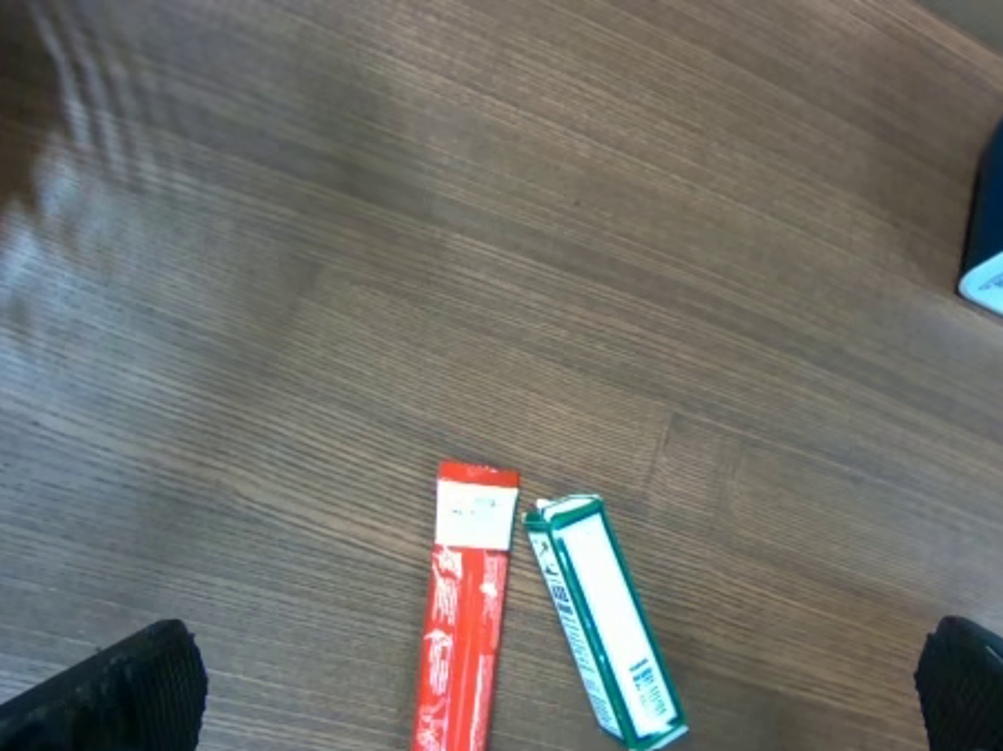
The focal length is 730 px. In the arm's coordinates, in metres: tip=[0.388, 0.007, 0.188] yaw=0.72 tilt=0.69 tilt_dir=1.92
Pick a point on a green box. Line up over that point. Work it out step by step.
Green box: pixel (625, 676)
Going straight down, the gripper lands at: (415, 573)
Error right in the image ≈ 0.075 m
Error up in the image ≈ -0.036 m
Image right, in the arm's axes = (cos(yaw), sin(yaw)) = (cos(0.72), sin(0.72)) = (0.752, 0.659)
Image up, in the arm's axes = (-sin(yaw), cos(yaw)) = (-0.659, 0.752)
Move = error right × image right + error up × image up = 0.075 × (0.752, 0.659) + (-0.036) × (-0.659, 0.752) = (0.080, 0.022) m
Target = tip + move = (0.388, 0.007) + (0.080, 0.022) = (0.468, 0.029) m
Distance to move = √(0.080² + 0.022²) = 0.083 m
Lined up before the move (within 0.02 m)? 0.083 ≥ 0.02, so no
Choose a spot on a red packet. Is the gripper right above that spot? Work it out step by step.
Red packet: pixel (478, 491)
Going straight down, the gripper lands at: (415, 573)
Error right in the image ≈ 0.023 m
Error up in the image ≈ 0.032 m
Image right, in the arm's axes = (cos(yaw), sin(yaw)) = (cos(0.72), sin(0.72)) = (0.752, 0.659)
Image up, in the arm's axes = (-sin(yaw), cos(yaw)) = (-0.659, 0.752)
Move = error right × image right + error up × image up = 0.023 × (0.752, 0.659) + 0.032 × (-0.659, 0.752) = (-0.004, 0.039) m
Target = tip + move = (0.388, 0.007) + (-0.004, 0.039) = (0.384, 0.046) m
Distance to move = √((-0.004)² + 0.039²) = 0.039 m
Lined up (within 0.02 m)? 0.039 ≥ 0.02, so no
